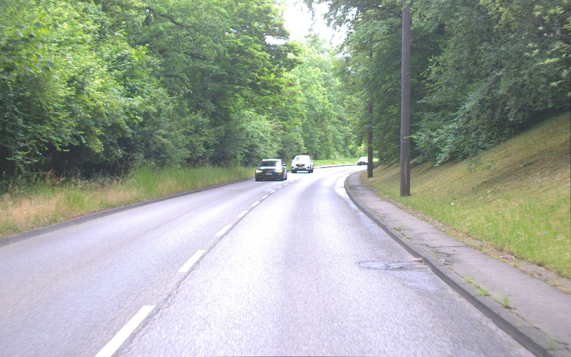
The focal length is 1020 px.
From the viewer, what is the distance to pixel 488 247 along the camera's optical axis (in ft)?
51.8

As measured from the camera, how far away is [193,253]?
16.0 m

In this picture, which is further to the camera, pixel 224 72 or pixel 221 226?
pixel 224 72

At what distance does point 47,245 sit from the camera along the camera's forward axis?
17.1m

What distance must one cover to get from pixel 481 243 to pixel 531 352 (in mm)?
8113

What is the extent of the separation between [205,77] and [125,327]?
5222 centimetres

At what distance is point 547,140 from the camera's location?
106ft

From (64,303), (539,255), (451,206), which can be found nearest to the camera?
(64,303)

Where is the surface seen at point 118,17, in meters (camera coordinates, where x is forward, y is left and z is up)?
(43.15, 6.98, 6.64)

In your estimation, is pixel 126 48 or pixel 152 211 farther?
pixel 126 48

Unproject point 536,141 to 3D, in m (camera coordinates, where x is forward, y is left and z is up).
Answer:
(33.70, -8.38, 1.11)

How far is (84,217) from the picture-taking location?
2264 centimetres

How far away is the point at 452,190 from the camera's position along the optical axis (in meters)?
31.1

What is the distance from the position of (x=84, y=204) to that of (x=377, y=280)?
11.9 m

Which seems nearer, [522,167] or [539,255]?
[539,255]

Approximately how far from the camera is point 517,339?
338 inches

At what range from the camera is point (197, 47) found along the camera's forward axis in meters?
53.3

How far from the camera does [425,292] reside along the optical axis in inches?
457

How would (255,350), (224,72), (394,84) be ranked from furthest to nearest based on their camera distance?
(224,72)
(394,84)
(255,350)

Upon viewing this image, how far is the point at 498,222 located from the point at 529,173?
342 inches

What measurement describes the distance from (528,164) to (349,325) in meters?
20.2

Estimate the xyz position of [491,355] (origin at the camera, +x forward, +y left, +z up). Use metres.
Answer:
(8.04, -1.64, -1.41)

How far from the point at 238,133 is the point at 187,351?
59.6 metres
